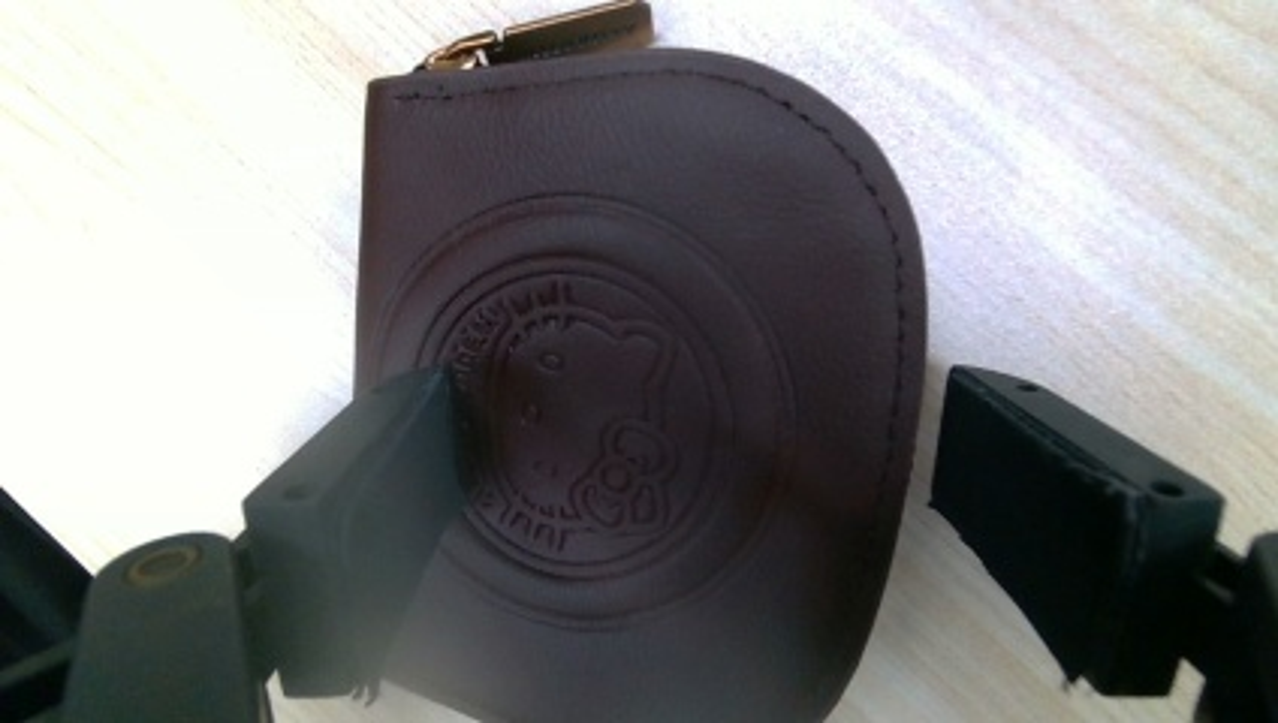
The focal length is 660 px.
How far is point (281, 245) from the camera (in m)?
0.130
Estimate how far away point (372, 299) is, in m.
0.101
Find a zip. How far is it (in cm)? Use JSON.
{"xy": [556, 31], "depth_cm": 10.7}
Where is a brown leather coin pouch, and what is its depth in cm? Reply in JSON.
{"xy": [640, 239], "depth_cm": 8.9}
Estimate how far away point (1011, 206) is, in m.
0.102
